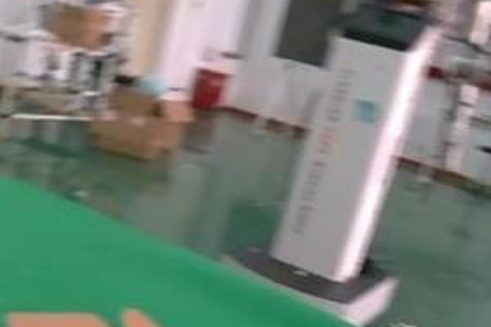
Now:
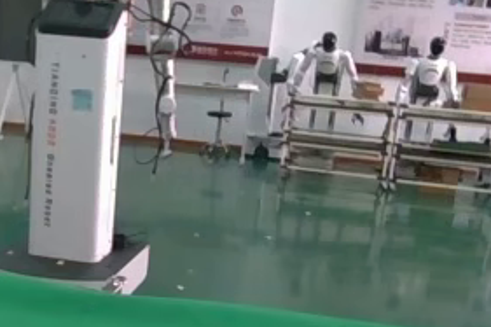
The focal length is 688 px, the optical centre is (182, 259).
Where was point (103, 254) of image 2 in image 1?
[349, 275]
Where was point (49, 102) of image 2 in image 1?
[329, 108]
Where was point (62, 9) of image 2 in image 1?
[369, 15]
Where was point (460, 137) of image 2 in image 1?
out of view
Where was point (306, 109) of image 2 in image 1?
out of view
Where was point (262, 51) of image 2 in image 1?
out of view
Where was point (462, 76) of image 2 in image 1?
out of view
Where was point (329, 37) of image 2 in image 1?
out of view
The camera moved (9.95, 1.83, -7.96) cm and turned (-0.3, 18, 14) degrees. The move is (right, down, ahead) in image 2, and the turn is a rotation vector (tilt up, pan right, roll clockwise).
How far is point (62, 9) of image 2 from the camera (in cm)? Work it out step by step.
In image 1: (369, 15)
Lens distortion: small
With the camera's turn undone = (369, 15) rotated by (0.3, -18, -14) degrees = (87, 5)
Disparity in x = 87 - 62 = 25 px
Pixels from centre = 87 - 182 = -95 px
Depth = (focal length · move right - pixels from centre · move ahead) / disparity = (688 · 9.95 - (-95) · (-7.96)) / 25 = (6845.6 - 756.2) / 25 = 6089.4 / 25 = 243.6 cm
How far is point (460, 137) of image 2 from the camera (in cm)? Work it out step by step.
In image 1: out of view, so can't triangulate
Depth ≈ 584.2 cm
